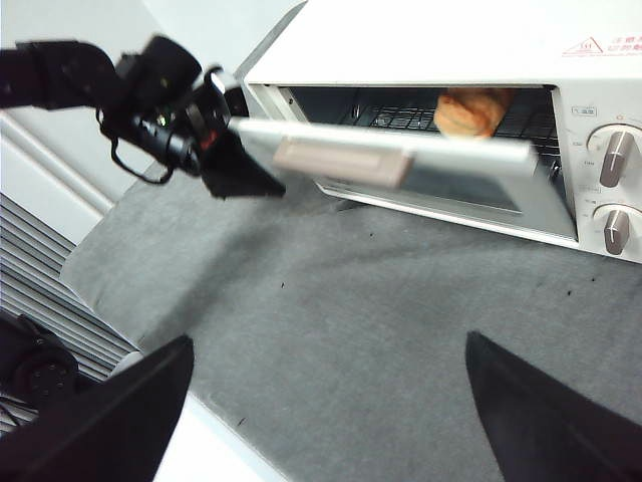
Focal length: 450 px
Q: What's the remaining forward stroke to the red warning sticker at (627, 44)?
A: 0.164 meters.
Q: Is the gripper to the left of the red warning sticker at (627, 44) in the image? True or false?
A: True.
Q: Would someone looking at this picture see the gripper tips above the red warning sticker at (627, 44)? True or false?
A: False.
